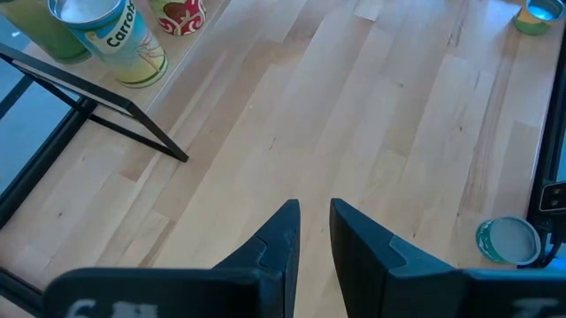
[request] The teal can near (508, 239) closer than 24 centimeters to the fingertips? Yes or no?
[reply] no
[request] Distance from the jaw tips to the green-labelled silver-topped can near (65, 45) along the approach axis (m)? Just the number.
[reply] 0.258
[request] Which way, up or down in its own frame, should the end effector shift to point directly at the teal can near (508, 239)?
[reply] down
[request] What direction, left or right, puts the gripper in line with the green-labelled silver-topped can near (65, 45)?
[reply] left
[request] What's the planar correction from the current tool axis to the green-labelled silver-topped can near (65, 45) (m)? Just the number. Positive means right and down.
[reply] [-0.266, -0.071]
